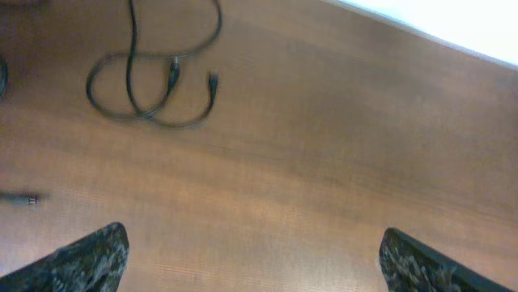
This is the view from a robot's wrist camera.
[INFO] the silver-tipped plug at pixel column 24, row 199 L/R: left
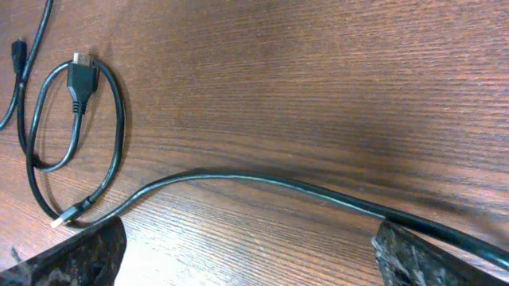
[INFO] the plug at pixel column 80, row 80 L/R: left
